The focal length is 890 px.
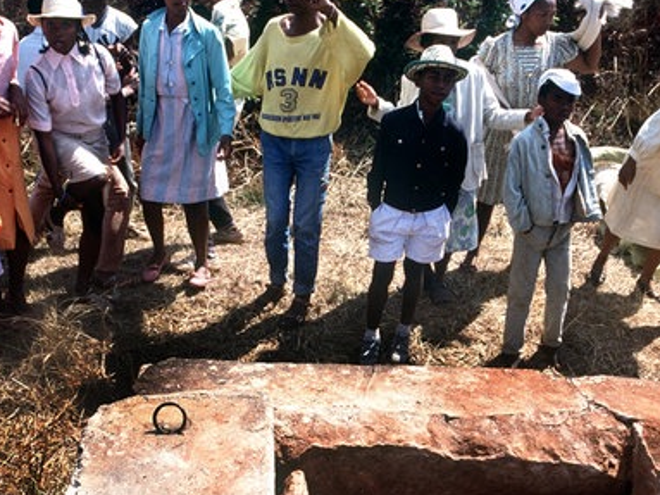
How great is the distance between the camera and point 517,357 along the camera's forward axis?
4.45 m

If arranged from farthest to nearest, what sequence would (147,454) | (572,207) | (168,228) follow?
1. (168,228)
2. (572,207)
3. (147,454)

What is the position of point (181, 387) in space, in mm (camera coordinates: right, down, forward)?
(-533, 503, 3222)

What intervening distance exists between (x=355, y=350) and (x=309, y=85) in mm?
1357

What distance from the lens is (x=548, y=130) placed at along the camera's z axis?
13.2ft

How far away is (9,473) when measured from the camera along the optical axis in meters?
3.37

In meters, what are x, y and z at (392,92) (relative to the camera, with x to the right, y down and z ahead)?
(0.52, -1.30, 7.47)

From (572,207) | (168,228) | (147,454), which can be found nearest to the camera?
(147,454)

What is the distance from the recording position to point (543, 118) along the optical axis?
158 inches

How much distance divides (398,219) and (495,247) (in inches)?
72.8

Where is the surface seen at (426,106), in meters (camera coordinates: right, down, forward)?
(0.43, -0.63, 3.99)

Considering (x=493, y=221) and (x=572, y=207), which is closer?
(x=572, y=207)

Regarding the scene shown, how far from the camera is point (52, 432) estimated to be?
3.65m

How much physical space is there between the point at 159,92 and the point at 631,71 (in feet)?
16.0

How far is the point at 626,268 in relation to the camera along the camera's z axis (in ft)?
18.6

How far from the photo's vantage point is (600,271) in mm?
5356

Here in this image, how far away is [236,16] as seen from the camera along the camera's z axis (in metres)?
5.43

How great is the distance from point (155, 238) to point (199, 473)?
8.61 ft

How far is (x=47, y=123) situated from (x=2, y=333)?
3.44 ft

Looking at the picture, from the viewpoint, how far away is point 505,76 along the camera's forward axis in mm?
4828

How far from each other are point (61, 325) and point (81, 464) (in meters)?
1.78

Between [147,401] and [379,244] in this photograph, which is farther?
[379,244]

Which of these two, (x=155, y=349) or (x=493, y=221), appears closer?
(x=155, y=349)
